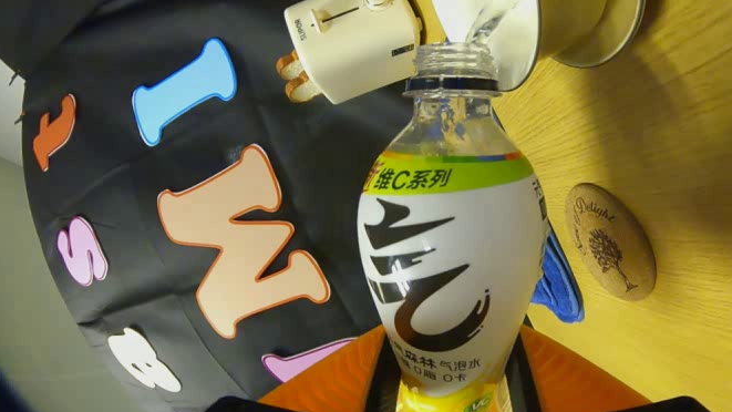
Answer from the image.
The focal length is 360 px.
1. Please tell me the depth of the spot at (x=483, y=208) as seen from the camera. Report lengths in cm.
Depth: 7.9cm.
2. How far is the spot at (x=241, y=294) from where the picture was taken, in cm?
I'd estimate 74.8cm.
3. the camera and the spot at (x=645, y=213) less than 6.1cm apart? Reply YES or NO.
NO
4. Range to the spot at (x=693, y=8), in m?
Close to 0.053m.
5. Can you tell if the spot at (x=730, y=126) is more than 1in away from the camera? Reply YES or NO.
YES
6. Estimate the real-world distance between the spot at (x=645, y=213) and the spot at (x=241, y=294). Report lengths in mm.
It's about 776mm.
